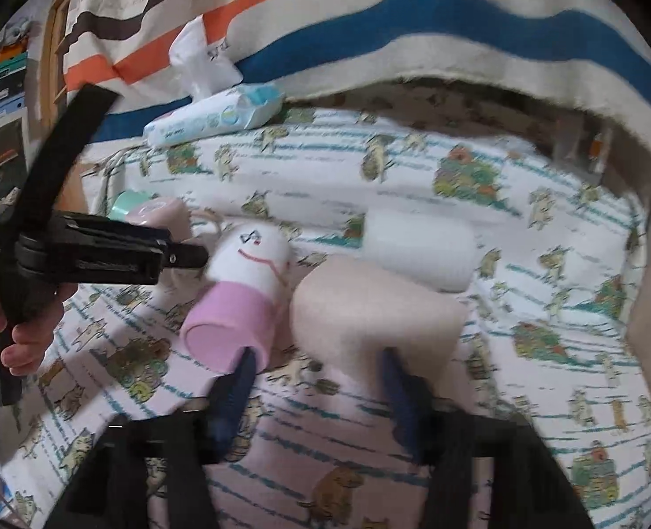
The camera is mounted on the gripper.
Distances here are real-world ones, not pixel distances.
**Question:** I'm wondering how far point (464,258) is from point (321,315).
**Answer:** 15.3 centimeters.

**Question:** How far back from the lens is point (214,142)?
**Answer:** 32.8 centimeters.

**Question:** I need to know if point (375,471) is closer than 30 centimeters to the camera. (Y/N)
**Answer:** Y.

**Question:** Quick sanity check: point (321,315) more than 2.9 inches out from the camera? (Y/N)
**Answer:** Y.

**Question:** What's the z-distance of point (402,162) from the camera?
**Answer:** 26.8 centimeters.

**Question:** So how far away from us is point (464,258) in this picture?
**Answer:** 23.0 centimeters.

